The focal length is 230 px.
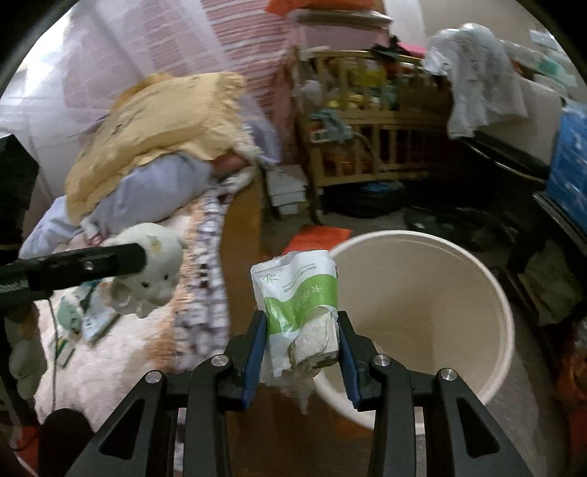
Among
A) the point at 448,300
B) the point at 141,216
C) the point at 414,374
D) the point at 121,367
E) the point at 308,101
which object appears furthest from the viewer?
the point at 308,101

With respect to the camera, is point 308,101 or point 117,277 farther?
point 308,101

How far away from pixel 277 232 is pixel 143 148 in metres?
0.764

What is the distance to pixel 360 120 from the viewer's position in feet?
2.634

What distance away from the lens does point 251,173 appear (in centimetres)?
52.2

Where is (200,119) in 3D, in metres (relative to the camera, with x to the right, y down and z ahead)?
(-0.207, -0.306, 0.391)

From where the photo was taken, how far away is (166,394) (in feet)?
0.198

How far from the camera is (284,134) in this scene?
4.353 feet

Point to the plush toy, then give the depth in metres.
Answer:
(152,270), 0.136 metres

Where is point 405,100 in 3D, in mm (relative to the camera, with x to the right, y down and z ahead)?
(485, -707, 729)

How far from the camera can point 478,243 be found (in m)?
0.812

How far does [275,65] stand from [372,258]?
1.483m

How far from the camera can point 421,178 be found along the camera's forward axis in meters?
0.992

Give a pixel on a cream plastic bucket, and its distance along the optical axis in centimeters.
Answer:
(473, 290), 24.3 centimeters

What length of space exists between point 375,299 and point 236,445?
1.035ft

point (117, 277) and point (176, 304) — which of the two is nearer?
point (117, 277)

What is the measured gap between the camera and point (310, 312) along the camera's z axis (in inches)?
4.26

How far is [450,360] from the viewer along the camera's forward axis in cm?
28.9

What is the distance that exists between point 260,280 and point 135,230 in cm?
9.8
